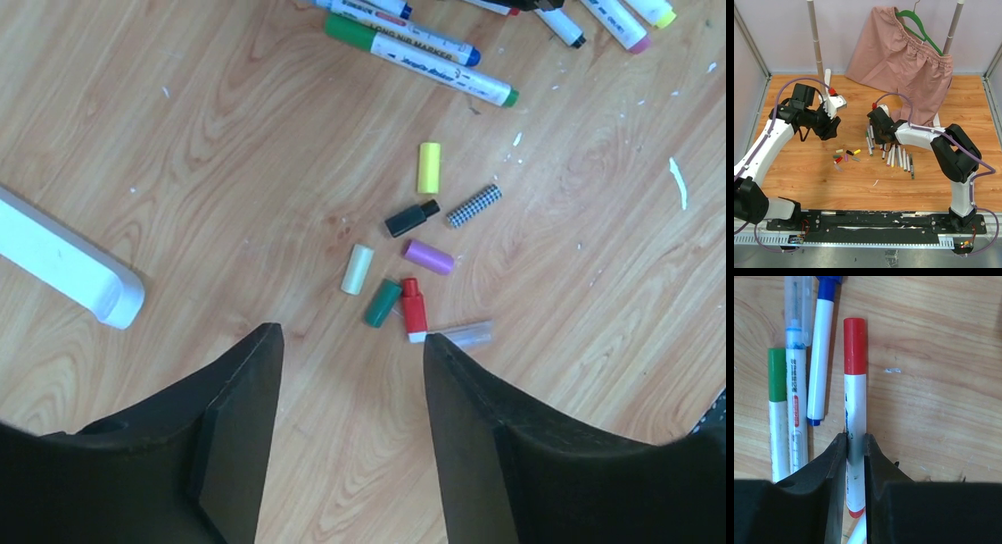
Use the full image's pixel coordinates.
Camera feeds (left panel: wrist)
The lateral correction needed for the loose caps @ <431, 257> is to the right.
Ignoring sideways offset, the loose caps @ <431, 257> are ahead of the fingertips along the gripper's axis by 12.3 cm.
